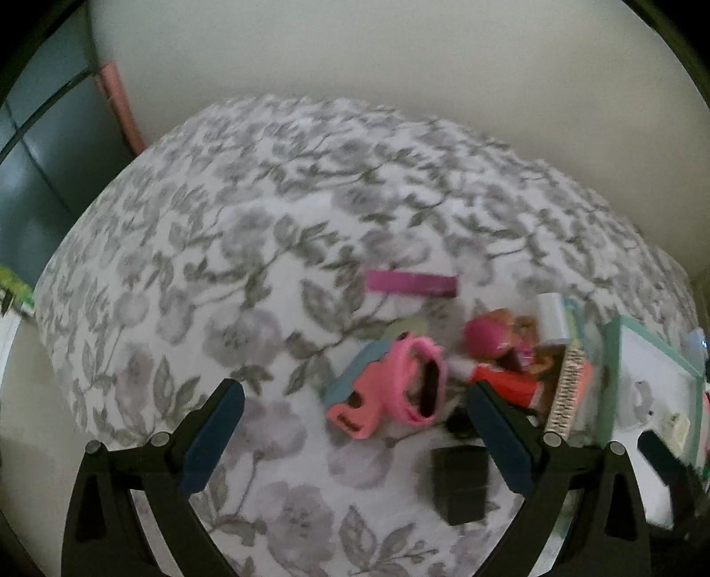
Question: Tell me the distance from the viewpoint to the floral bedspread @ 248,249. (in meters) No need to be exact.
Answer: 0.26 m

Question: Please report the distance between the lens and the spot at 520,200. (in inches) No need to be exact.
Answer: 11 in

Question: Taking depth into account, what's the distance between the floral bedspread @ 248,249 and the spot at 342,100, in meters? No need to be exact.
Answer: 0.40 m

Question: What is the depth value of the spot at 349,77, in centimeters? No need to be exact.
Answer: 41 cm

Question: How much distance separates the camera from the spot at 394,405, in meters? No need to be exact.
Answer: 0.16 m

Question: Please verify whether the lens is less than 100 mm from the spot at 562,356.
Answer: no

